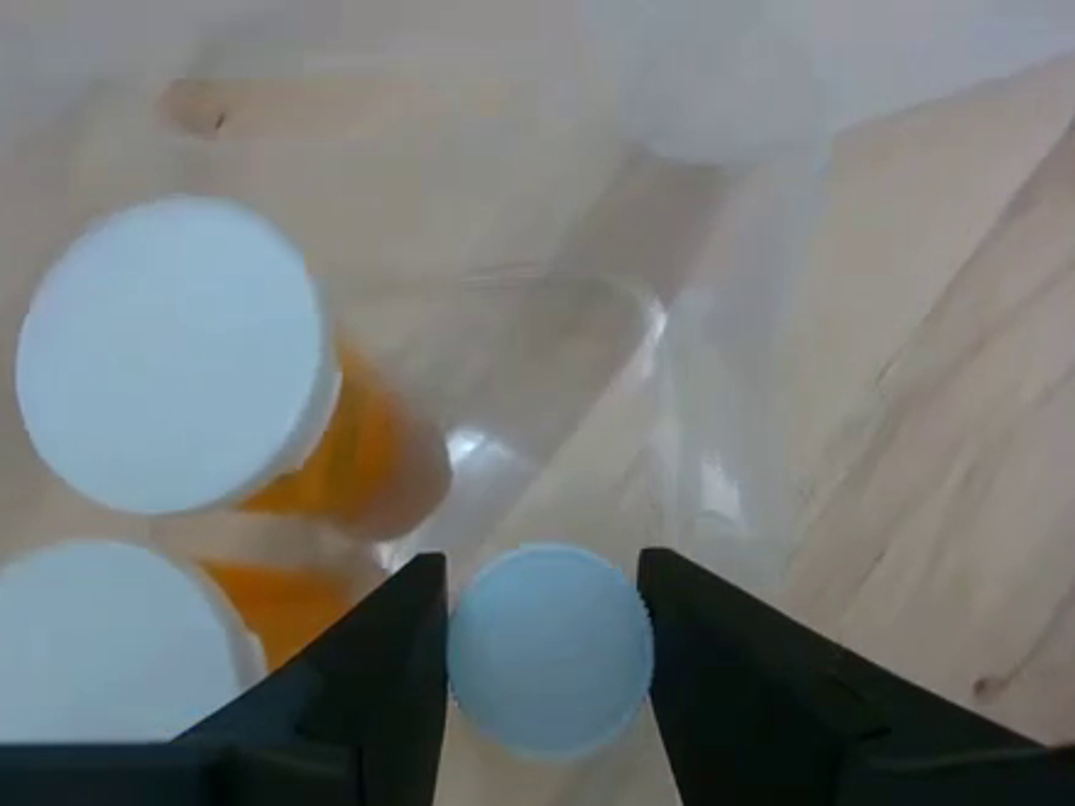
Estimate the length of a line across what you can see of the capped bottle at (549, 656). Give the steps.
Real size ~ 2.6 cm
Endpoints: (549, 542), (549, 760)
Size in pixels = 760 - 542 = 218 px
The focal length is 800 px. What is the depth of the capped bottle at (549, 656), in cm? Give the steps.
Depth = focal length * real size / size in pixels = 800 * 2.6 / 218 = 9.5 cm
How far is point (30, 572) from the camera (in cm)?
10.6
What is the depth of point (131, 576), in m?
0.104
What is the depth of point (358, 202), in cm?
18.6
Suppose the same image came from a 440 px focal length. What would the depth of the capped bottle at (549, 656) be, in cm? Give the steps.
Depth = focal length * real size / size in pixels = 440 * 2.6 / 218 = 5.2 cm
